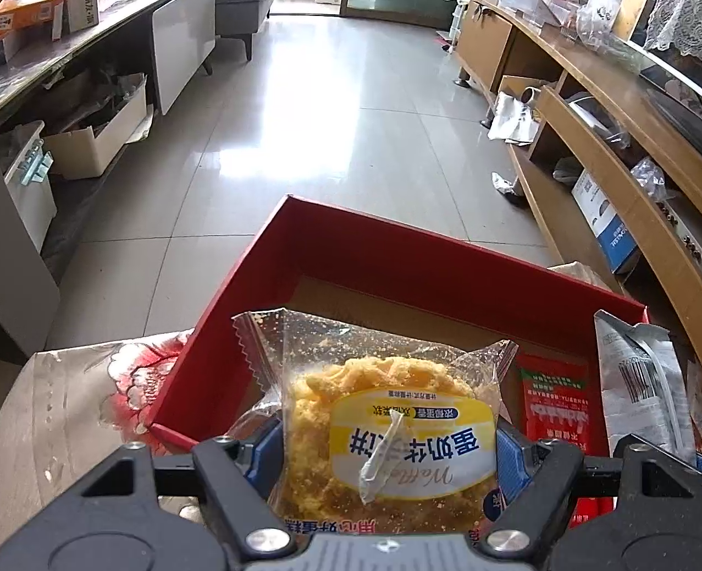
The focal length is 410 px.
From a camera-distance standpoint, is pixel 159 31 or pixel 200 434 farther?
pixel 159 31

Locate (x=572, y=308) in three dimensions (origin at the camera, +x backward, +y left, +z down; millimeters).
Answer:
(-263, -158, 14)

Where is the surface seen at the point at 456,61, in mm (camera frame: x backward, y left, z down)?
(-1644, -458, -1044)

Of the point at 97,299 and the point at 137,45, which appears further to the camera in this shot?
the point at 137,45

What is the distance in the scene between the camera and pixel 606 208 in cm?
61.8

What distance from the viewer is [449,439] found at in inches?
4.42

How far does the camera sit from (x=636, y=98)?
54.3 centimetres

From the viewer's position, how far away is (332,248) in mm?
294

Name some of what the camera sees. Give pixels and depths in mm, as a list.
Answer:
- silver packet [642, 382]: 140 mm
- red box [362, 250]: 287 mm
- yellow cake [390, 426]: 112 mm
- red sachet [554, 404]: 249 mm
- flowered cloth [71, 382]: 238 mm

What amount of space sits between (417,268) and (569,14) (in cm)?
95.8

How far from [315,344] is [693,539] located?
11.2 cm

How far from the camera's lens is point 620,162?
0.49 metres

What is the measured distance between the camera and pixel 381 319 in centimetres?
29.7

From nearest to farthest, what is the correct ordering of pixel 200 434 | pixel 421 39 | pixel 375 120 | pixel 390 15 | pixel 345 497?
pixel 345 497
pixel 200 434
pixel 375 120
pixel 421 39
pixel 390 15

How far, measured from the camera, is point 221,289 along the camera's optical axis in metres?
0.22

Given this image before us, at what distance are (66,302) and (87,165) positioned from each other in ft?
0.78

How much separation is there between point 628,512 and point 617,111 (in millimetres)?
592

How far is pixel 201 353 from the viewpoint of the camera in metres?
0.20
